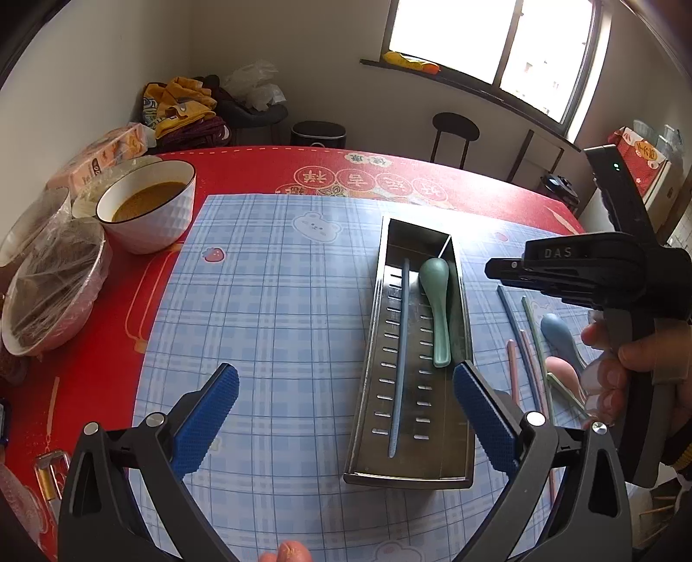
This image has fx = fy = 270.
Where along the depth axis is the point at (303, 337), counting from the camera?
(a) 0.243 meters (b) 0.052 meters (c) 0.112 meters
a
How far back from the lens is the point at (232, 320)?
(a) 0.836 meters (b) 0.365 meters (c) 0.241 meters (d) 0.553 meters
c
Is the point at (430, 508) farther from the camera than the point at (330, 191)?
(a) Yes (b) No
b
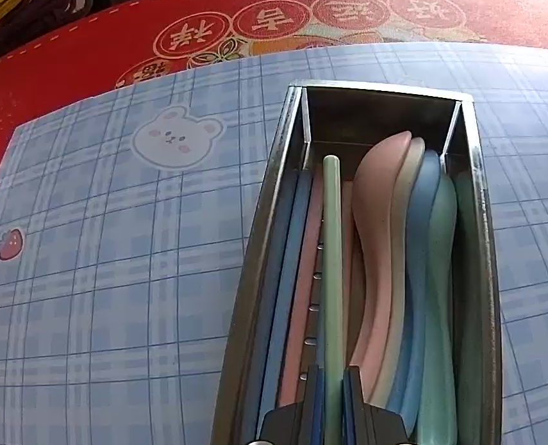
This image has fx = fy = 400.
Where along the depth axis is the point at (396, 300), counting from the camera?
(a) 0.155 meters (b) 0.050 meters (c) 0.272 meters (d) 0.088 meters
a
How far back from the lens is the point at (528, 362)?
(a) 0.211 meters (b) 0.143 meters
b
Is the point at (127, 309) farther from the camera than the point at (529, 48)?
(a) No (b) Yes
a
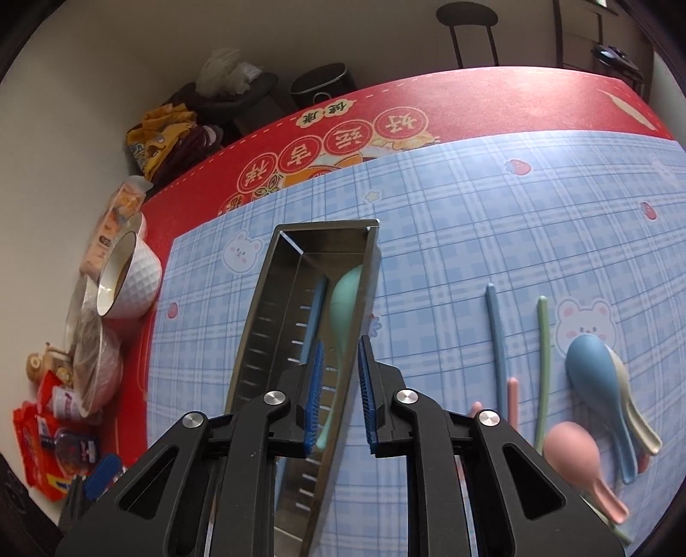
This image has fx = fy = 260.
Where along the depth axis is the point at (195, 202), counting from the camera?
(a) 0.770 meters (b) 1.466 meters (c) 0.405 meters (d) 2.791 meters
c
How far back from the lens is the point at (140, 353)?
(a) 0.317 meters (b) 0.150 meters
a
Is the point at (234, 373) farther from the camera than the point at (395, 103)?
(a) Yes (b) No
b
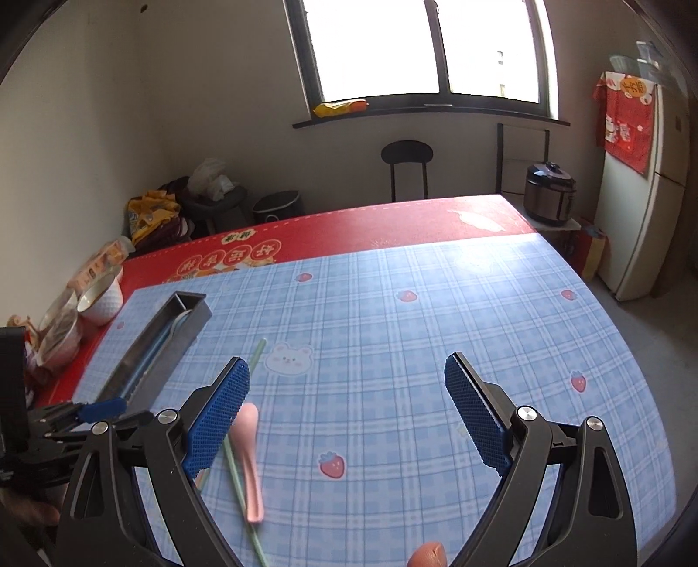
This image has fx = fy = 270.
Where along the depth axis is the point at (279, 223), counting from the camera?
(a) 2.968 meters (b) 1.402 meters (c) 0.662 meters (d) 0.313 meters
c
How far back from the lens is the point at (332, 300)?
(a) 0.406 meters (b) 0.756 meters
a
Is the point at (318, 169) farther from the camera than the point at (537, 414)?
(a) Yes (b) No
a
